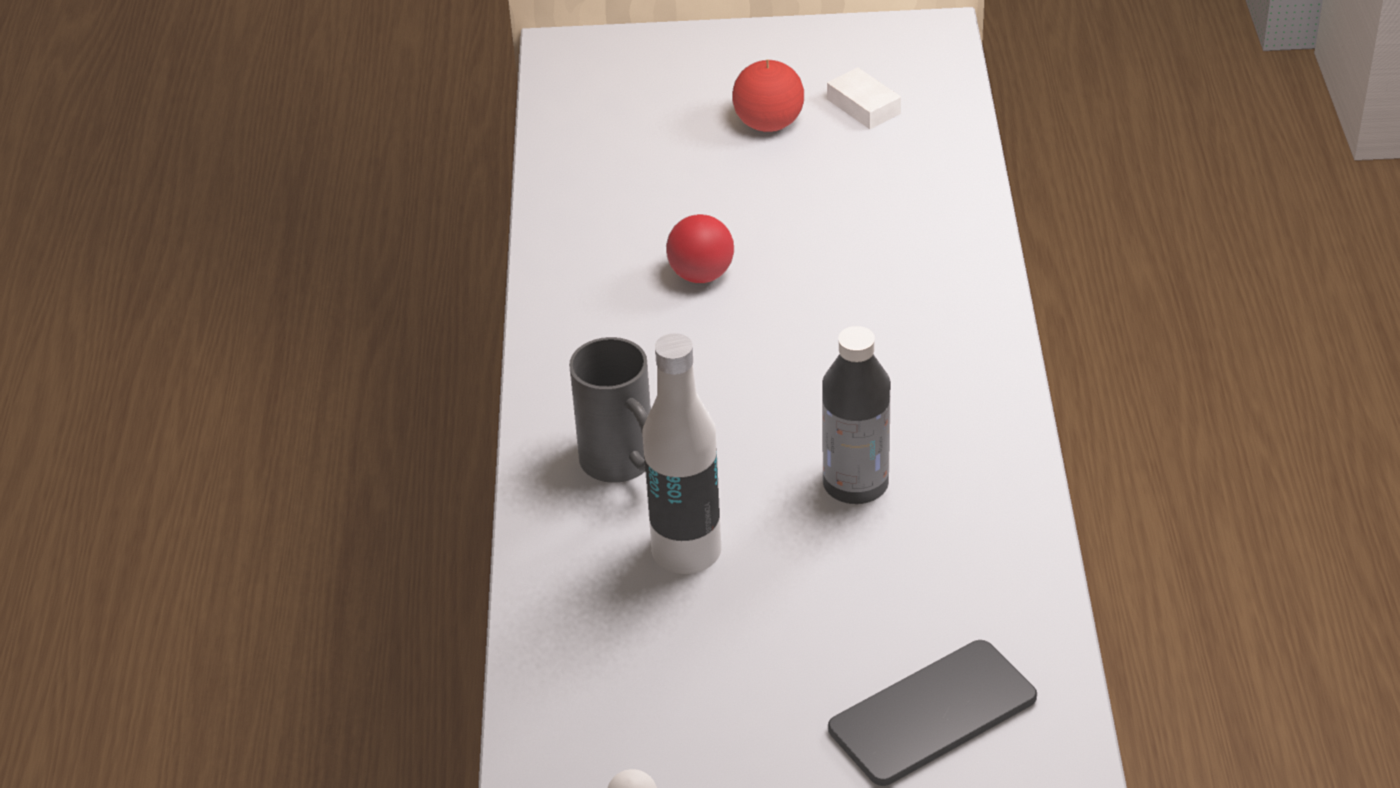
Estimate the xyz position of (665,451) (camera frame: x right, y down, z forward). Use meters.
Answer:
(-0.028, 0.046, 1.935)

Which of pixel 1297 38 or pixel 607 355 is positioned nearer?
pixel 607 355

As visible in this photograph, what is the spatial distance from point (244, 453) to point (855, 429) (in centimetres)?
143.3

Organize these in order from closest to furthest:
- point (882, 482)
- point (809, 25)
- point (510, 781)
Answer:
point (510, 781) < point (882, 482) < point (809, 25)

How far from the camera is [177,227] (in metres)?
3.615

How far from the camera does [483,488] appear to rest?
3174 millimetres

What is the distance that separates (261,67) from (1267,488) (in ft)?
5.865

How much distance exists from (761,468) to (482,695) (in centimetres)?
90.4

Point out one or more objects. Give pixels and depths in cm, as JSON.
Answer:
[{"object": "ball", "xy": [700, 248], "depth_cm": 226.3}, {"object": "phone", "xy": [931, 712], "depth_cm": 189.5}]

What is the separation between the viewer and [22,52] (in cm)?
398.0

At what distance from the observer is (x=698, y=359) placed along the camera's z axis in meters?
2.228

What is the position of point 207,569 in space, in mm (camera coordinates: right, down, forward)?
(-634, 226, 3084)

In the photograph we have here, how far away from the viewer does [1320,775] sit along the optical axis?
276.9 centimetres

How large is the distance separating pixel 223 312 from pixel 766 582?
5.414 ft

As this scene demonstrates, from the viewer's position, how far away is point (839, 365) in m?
2.001

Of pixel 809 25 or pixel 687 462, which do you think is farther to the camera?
pixel 809 25

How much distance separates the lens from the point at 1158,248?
348.4cm

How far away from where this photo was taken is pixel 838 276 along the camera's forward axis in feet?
7.574
